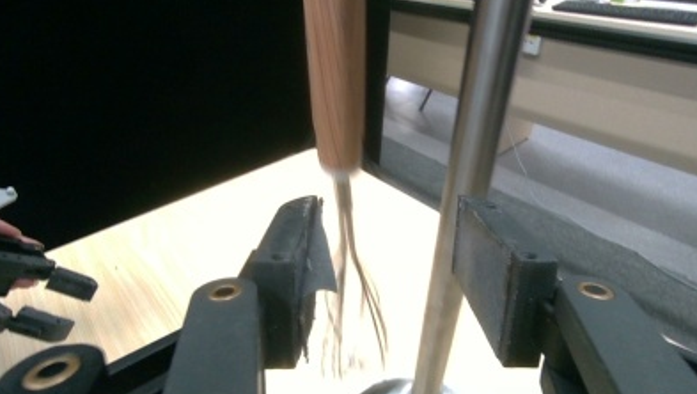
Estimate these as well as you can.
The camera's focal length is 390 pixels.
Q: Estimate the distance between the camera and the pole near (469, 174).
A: 15.3 cm
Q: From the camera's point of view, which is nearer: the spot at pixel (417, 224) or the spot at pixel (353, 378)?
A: the spot at pixel (353, 378)
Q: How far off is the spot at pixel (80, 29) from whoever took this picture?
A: 67.9 cm
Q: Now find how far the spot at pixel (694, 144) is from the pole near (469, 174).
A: 180.3 cm
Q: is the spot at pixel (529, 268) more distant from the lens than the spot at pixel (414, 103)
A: no
